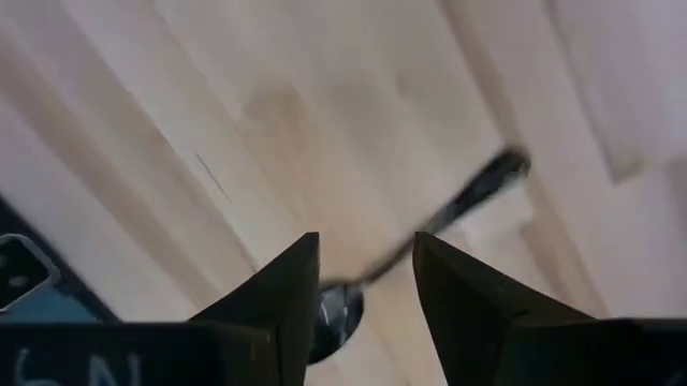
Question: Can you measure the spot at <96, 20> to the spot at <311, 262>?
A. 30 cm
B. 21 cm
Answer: B

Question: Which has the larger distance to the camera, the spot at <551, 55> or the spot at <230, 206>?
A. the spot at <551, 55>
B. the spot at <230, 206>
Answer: B

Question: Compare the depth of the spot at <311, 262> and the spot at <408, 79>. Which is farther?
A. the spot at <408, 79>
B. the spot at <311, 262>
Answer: A

